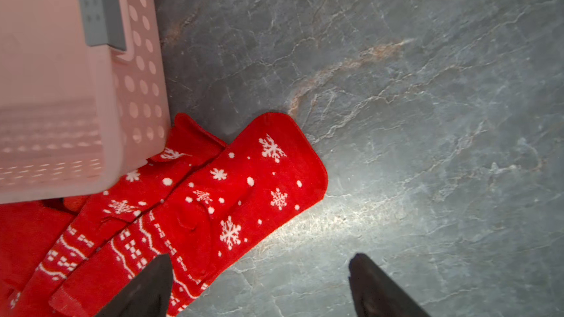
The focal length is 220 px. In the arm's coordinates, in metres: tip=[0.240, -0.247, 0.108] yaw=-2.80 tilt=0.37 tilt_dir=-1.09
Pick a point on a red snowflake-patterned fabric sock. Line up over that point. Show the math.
Red snowflake-patterned fabric sock: at (112, 208)
Where the gripper would land: (261, 198)
Gap right in the picture ≈ -0.121 m
Gap up in the picture ≈ -0.007 m
Picture right, in the arm's axes = (cos(yaw), sin(yaw)) = (cos(-2.80), sin(-2.80)) = (-0.942, -0.335)
Picture up, in the arm's axes = (-sin(yaw), cos(yaw)) = (0.335, -0.942)
Move = gap right × picture right + gap up × picture up = -0.121 × (-0.942, -0.335) + (-0.007) × (0.335, -0.942) = (0.112, 0.047) m
New position = tip + move = (0.240, -0.247) + (0.112, 0.047) = (0.352, -0.200) m
Length of the move = √(0.112² + 0.047²) = 0.121 m
Lined up already (within 0.02 m)? 0.121 ≥ 0.02, so no
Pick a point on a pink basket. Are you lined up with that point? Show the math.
Pink basket: at (55, 118)
Where the gripper would land: (261, 198)
Gap right in the picture ≈ -0.183 m
Gap up in the picture ≈ 0.062 m
Picture right, in the arm's axes = (cos(yaw), sin(yaw)) = (cos(-2.80), sin(-2.80)) = (-0.942, -0.335)
Picture up, in the arm's axes = (-sin(yaw), cos(yaw)) = (0.335, -0.942)
Move = gap right × picture right + gap up × picture up = -0.183 × (-0.942, -0.335) + 0.062 × (0.335, -0.942) = (0.193, 0.003) m
New position = tip + move = (0.240, -0.247) + (0.193, 0.003) = (0.433, -0.244) m
Length of the move = √(0.193² + 0.003²) = 0.193 m
Lined up (within 0.02 m)? 0.193 ≥ 0.02, so no
